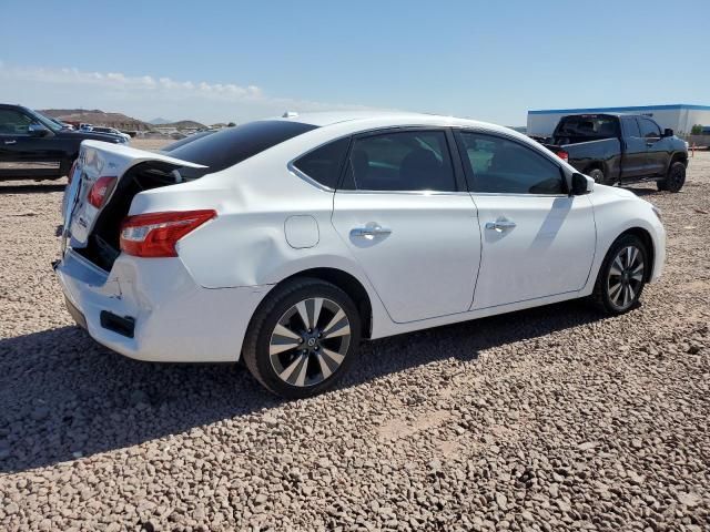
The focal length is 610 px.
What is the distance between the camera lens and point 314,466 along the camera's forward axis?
9.57ft

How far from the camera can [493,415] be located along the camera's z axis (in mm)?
3445

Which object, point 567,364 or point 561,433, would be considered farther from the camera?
point 567,364

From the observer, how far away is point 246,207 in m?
3.18

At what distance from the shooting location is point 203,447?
10.0 ft

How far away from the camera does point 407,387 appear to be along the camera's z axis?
12.4 ft

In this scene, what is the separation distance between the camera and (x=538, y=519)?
2.58 metres

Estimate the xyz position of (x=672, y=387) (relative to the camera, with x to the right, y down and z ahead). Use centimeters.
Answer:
(201, 77, 383)

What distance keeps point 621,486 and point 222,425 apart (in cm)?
201

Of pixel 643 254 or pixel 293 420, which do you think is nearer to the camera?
pixel 293 420

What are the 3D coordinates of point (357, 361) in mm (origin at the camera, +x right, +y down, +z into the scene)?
(19, 656, 4137)

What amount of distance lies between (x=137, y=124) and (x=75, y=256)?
62768mm

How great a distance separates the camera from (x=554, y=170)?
4.65m

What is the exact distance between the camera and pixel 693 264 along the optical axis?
23.2ft

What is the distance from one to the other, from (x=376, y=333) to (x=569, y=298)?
1839mm

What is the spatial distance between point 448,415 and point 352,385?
661 millimetres

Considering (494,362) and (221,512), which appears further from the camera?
(494,362)

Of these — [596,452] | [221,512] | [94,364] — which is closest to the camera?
[221,512]

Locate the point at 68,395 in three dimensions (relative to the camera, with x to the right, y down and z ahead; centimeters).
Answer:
(-165, 75, 349)

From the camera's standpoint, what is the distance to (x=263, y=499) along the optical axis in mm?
2650

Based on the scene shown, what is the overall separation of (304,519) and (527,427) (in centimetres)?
140

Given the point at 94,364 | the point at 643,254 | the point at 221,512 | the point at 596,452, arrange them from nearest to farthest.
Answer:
the point at 221,512
the point at 596,452
the point at 94,364
the point at 643,254

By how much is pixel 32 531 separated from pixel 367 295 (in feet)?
6.64
